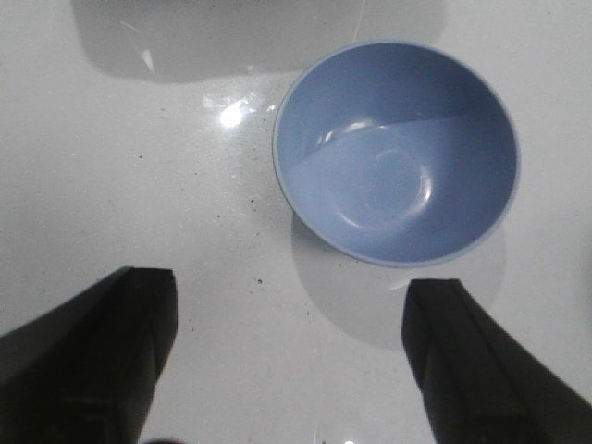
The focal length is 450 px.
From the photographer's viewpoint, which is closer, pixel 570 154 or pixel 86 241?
pixel 86 241

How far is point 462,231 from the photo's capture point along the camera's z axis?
24.9cm

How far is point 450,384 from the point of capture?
0.08 meters

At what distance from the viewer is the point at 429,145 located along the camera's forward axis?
296mm

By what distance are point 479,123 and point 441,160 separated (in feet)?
0.11

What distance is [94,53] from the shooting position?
12.92 inches

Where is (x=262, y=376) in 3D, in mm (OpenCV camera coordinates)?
(-20, 100, 260)

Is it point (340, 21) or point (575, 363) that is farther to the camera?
point (340, 21)

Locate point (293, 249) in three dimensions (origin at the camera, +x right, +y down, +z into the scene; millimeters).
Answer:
(-2, 30, 284)

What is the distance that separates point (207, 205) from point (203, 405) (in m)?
0.12

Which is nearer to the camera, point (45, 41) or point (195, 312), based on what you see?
point (195, 312)

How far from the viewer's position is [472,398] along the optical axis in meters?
0.07

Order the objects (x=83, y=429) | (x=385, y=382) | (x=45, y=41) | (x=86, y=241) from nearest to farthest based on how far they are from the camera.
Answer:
1. (x=83, y=429)
2. (x=385, y=382)
3. (x=86, y=241)
4. (x=45, y=41)

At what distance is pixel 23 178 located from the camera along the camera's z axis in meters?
0.30

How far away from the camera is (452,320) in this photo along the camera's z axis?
0.09 metres

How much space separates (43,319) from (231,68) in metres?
0.27

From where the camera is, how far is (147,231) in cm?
28.6

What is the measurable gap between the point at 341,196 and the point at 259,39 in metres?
0.14

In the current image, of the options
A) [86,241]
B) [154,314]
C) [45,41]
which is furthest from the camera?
[45,41]

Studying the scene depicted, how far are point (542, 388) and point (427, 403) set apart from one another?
2.5 centimetres

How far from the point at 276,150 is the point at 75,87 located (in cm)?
17.0

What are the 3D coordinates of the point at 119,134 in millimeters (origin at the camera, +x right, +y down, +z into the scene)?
(-119, -45, 307)

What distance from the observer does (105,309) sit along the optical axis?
0.09 meters
